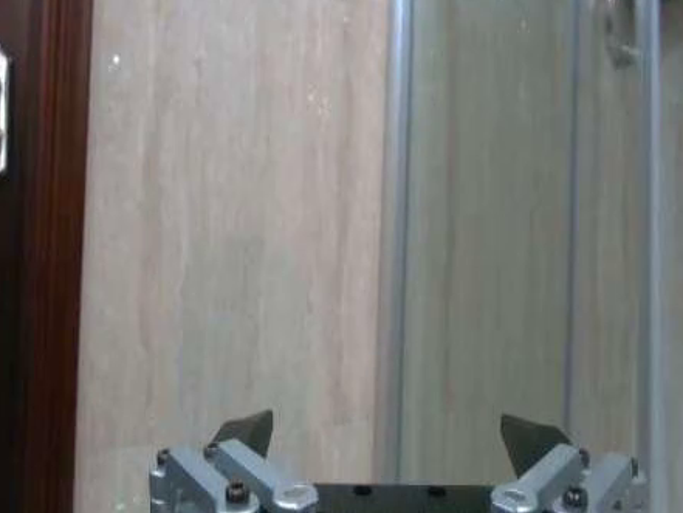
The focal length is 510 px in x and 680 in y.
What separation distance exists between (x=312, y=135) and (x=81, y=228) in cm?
38.7

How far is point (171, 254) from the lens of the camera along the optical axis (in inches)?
30.96

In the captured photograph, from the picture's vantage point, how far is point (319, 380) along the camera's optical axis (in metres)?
0.91

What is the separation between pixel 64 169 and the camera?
0.70 meters

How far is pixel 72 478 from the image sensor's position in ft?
2.31

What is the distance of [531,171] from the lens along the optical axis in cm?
70.6

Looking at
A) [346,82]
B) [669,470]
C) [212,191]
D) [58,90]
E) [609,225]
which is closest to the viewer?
[609,225]

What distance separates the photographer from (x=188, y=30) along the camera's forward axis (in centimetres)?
80.4

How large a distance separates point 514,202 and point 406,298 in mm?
280

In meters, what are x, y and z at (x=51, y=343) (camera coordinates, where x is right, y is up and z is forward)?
(-0.395, -0.089, 0.698)

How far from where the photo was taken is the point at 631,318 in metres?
0.59

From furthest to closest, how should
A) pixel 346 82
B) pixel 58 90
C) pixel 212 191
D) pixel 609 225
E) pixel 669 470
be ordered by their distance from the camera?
pixel 669 470
pixel 346 82
pixel 212 191
pixel 58 90
pixel 609 225

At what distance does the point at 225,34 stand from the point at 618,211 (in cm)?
62.3

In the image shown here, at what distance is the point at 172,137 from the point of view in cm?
79.0

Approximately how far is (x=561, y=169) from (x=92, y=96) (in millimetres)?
663

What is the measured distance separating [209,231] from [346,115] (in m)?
0.30

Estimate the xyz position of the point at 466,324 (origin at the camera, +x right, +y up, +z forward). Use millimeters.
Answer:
(202, -82, 803)

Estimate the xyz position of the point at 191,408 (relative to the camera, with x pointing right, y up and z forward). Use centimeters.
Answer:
(-23.7, -17.9, 79.9)

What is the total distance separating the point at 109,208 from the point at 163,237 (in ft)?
0.27

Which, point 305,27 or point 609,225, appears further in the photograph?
point 305,27

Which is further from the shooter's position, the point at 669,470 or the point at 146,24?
the point at 669,470

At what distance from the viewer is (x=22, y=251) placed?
0.73 m

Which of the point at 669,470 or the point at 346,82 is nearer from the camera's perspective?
the point at 346,82
